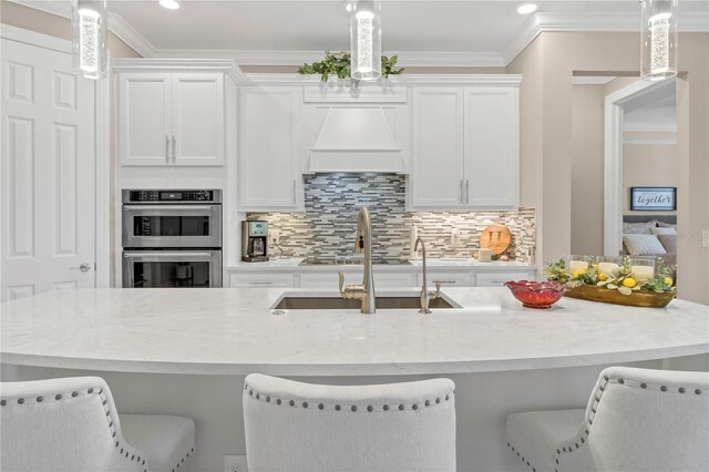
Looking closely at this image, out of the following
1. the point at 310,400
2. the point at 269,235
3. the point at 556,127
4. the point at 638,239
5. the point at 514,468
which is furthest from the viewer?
the point at 638,239

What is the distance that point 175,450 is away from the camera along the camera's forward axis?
1.29 m

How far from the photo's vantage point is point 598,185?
4.73 metres

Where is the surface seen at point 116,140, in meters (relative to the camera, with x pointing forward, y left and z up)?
(3.61, 1.83, 0.74)

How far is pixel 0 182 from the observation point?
306 cm

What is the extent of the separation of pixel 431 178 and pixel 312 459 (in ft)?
10.7

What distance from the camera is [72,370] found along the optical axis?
1479 millimetres

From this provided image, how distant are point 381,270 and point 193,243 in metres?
1.48

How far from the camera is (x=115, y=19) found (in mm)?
3512

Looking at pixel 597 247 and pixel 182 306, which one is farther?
pixel 597 247

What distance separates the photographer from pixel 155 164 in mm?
3629

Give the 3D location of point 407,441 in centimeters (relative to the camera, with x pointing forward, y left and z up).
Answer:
(92, -10, -40)

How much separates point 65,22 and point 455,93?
3000 millimetres

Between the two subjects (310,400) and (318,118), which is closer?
(310,400)

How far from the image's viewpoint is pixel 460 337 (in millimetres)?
1410

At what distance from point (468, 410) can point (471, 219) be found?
2986 mm

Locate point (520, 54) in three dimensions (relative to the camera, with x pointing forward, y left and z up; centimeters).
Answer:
(396, -140, 153)

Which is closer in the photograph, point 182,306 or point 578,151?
point 182,306

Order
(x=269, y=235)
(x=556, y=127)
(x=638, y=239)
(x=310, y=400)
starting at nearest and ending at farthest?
(x=310, y=400) < (x=556, y=127) < (x=269, y=235) < (x=638, y=239)

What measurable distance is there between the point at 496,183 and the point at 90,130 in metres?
3.22

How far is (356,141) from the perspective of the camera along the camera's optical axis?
391 cm

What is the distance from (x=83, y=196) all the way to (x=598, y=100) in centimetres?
484

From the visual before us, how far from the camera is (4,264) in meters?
3.08
